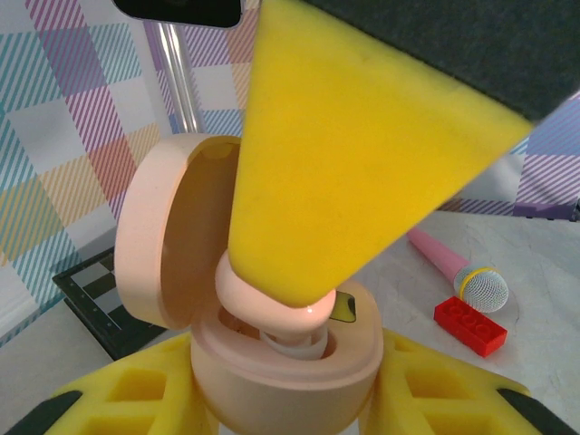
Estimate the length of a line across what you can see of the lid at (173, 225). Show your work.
Actual span ≈ 3.6 cm
Edges: (160, 325), (185, 134)
Span in the image = √((185 − 160)² + (325 − 134)²) = 193 px
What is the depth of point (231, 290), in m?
0.062
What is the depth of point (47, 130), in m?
0.509
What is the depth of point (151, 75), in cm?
69.2
